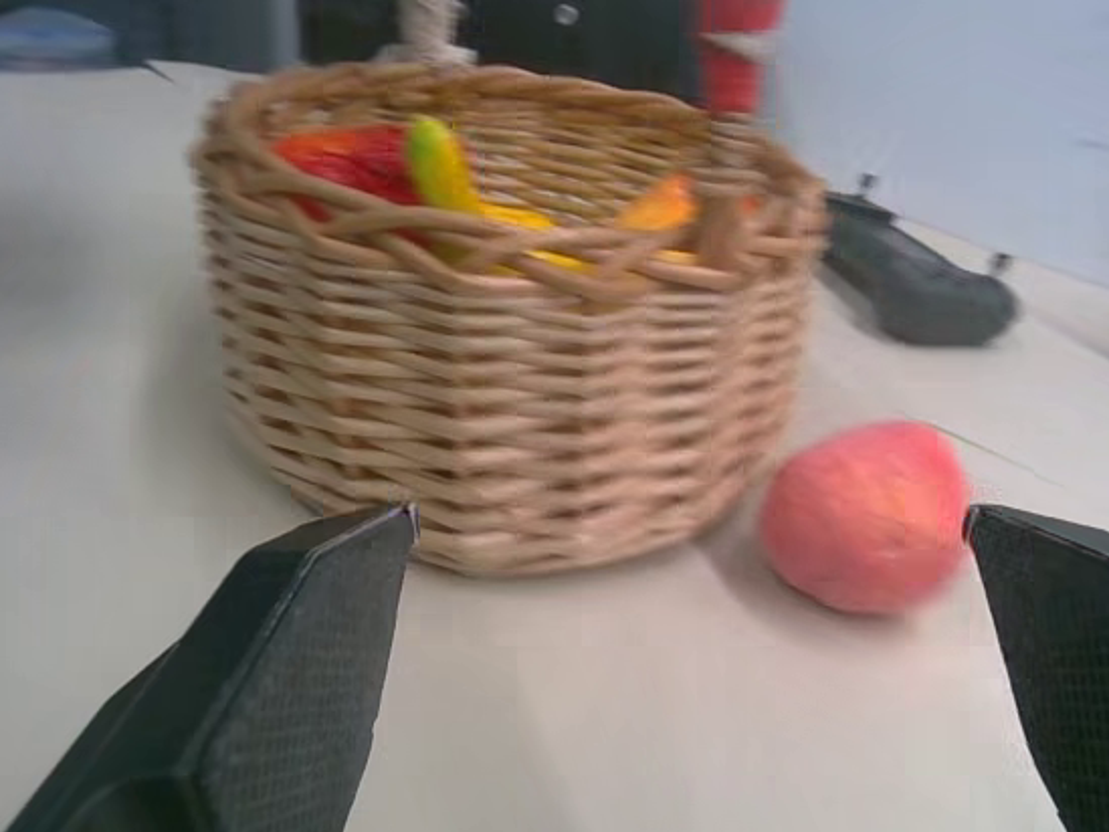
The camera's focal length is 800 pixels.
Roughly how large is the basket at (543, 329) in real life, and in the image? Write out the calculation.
Real size ≈ 17.4 cm
Edges: (209, 273), (797, 373)
Apparent size = sqrt((797 - 209)^2 + (373 - 273)^2) = 596 px
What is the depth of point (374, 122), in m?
0.320
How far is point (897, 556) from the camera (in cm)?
23.8
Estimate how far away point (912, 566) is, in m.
0.238
